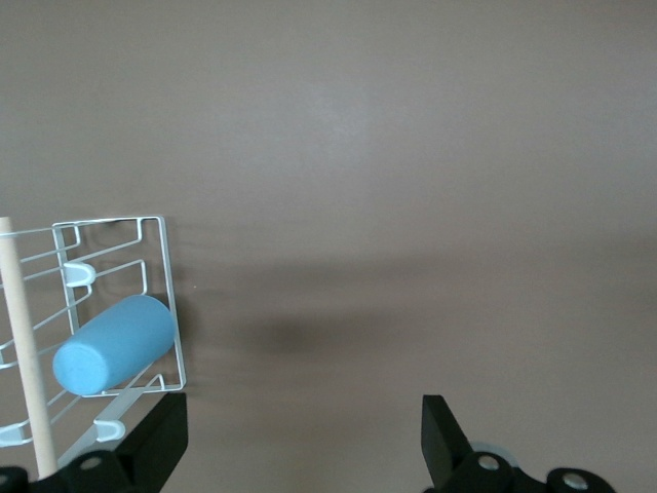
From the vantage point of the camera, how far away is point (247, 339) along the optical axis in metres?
0.517

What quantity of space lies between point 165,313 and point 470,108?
430 mm

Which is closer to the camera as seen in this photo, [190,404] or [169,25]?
[169,25]

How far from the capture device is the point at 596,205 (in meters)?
0.497

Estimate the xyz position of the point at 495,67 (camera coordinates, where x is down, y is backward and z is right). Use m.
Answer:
(-0.218, -0.468, 0.194)

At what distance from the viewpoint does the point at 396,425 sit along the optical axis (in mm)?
541

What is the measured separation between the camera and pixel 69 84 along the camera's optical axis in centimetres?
46.2

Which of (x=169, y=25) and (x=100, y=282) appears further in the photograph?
(x=100, y=282)

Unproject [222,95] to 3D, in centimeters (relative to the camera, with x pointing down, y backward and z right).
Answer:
(-18.4, -46.7, -12.9)

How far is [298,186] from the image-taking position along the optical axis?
48.7 cm

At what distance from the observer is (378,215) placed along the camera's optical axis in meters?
0.494

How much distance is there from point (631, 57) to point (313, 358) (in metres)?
0.535

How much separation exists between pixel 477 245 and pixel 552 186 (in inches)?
4.62

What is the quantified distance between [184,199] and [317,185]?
0.164 metres

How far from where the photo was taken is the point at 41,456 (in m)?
0.352

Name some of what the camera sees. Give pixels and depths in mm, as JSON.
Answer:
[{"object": "small light-blue plastic cup", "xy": [111, 345], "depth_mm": 367}]

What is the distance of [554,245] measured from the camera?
0.505 m
